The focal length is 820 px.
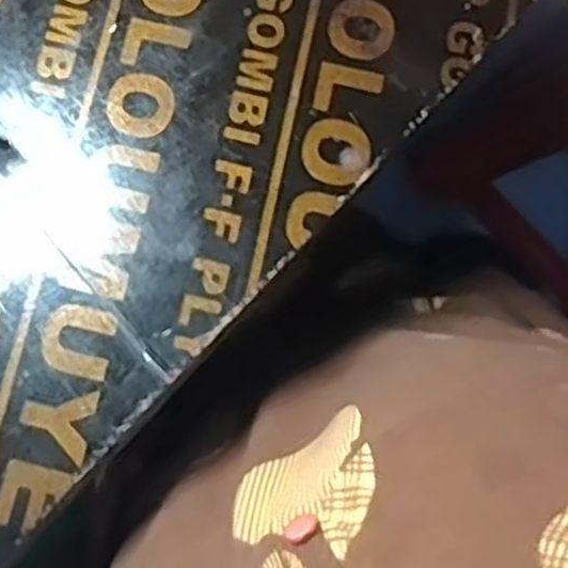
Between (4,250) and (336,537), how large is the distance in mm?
158

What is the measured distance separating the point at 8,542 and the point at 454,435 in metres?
0.161

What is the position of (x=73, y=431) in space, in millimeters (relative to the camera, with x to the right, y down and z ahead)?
(-79, 53, 315)

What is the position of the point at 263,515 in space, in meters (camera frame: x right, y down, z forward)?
(-0.009, 0.076, 0.300)

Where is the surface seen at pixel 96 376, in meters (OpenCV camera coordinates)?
(-0.071, 0.033, 0.316)

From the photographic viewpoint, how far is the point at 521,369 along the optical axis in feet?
0.985

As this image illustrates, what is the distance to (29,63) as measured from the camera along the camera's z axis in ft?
1.052

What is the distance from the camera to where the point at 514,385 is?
293 millimetres

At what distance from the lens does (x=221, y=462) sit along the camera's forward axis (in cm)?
37.5

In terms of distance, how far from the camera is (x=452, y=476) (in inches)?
10.81

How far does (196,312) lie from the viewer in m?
0.322

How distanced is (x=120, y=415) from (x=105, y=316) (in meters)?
0.037

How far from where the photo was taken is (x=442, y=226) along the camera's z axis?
1.077 meters

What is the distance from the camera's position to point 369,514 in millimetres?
278

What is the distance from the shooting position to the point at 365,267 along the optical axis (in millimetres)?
501
